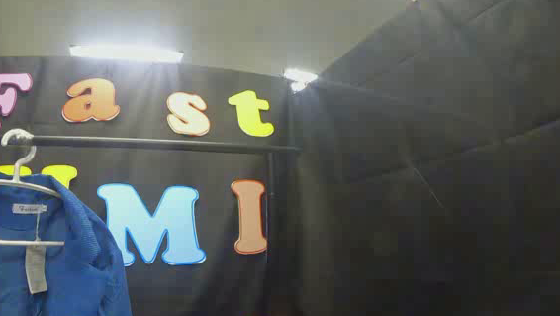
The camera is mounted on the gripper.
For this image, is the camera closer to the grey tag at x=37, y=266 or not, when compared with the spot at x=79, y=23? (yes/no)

yes

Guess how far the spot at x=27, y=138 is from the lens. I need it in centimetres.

Looks like 34.7 cm.

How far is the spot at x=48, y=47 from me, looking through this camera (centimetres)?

That's 221.5 cm.

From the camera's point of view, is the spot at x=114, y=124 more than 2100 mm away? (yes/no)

no

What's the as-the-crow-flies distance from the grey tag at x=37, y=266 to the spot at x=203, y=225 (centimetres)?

Just about 67.2 cm.

